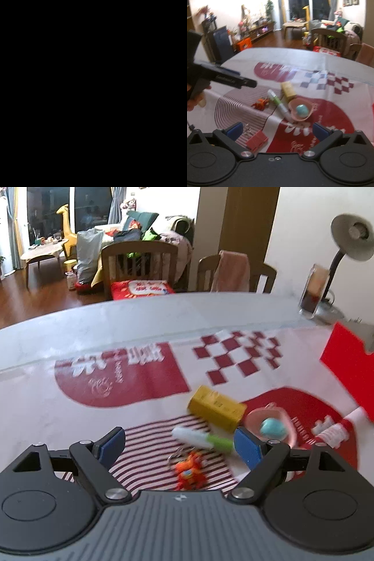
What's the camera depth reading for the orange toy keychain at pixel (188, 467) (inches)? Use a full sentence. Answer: The orange toy keychain at pixel (188, 467) has a depth from the camera of 8.9 inches.
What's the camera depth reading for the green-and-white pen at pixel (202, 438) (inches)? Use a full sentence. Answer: The green-and-white pen at pixel (202, 438) has a depth from the camera of 10.0 inches.
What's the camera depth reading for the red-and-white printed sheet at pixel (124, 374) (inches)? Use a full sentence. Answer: The red-and-white printed sheet at pixel (124, 374) has a depth from the camera of 13.3 inches.
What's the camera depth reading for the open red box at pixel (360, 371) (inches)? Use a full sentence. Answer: The open red box at pixel (360, 371) has a depth from the camera of 12.9 inches.
